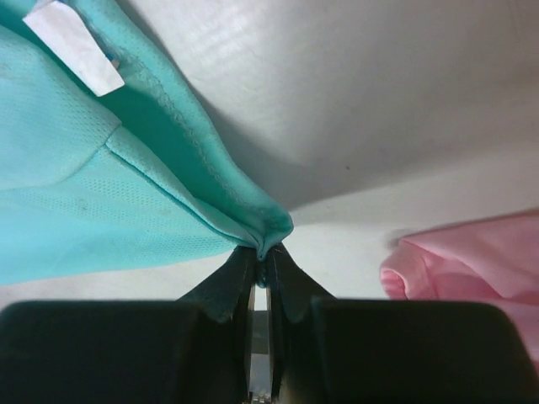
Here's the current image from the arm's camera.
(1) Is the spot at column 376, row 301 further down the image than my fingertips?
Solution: Yes.
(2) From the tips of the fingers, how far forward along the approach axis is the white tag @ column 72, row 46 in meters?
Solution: The approach-axis offset between the TCP and the white tag @ column 72, row 46 is 0.015 m.
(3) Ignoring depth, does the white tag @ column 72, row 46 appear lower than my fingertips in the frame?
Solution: No.
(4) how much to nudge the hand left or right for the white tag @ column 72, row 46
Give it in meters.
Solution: I need to move sideways to line up with the white tag @ column 72, row 46, and the move is 0.055 m to the left.
